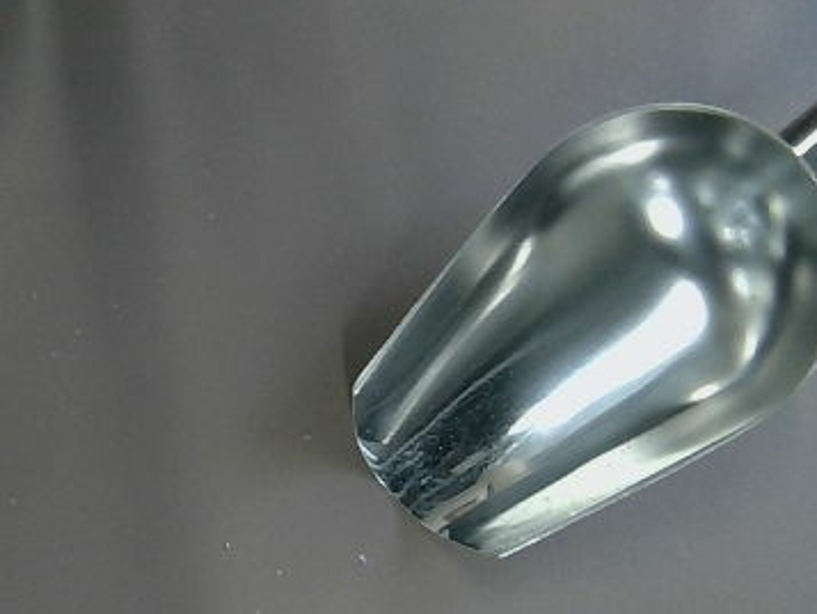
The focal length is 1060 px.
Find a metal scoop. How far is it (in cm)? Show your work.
Position in the image: (605, 331)
Endpoints: (631, 111), (791, 391)
Apparent size = √((791 - 631)² + (391 - 111)²) = 322 px
True size ≈ 9.1 cm
Depth = focal length × true size / apparent size = 1060 × 9.1 / 322 = 30.0 cm
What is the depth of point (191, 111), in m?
0.336
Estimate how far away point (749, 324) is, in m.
0.302
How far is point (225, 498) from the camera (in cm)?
34.0
